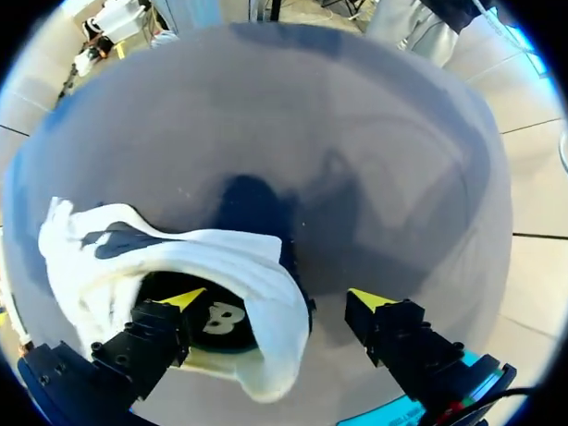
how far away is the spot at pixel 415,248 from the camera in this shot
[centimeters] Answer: 19.2 cm
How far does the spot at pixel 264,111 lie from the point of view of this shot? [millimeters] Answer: 173 mm
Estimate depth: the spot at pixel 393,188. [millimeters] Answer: 189 mm
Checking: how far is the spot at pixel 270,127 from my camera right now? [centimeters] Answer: 17.3 cm
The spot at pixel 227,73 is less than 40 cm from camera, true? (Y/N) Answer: Y
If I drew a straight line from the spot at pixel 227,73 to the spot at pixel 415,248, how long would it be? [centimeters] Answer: 29.3 cm
